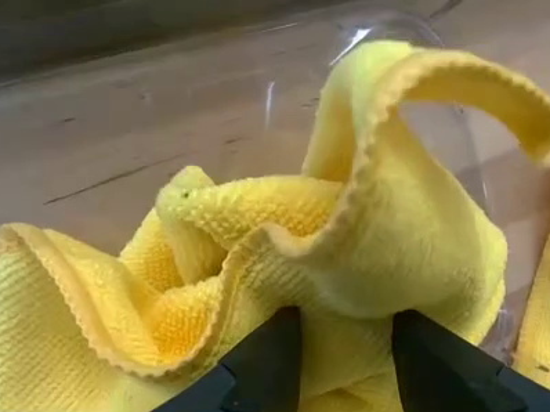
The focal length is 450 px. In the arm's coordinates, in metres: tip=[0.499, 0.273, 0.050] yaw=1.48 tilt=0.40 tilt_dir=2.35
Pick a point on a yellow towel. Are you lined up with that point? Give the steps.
Yellow towel: pixel (322, 249)
Where the gripper would land: (352, 330)
Gap right in the image ≈ -0.013 m
Gap up in the image ≈ 0.021 m
Image right, in the arm's axes = (cos(yaw), sin(yaw)) = (cos(1.48), sin(1.48)) = (0.091, 0.996)
Image up, in the arm's axes = (-sin(yaw), cos(yaw)) = (-0.996, 0.091)
Move = gap right * image right + gap up * image up = -0.013 * (0.091, 0.996) + 0.021 * (-0.996, 0.091) = (-0.022, -0.011) m
Goal = tip + move = (0.499, 0.273) + (-0.022, -0.011) = (0.477, 0.262) m
Length of the move = sqrt((-0.022)^2 + (-0.011)^2) = 0.025 m
Lined up (within 0.02 m)? 0.025 >= 0.02, so no
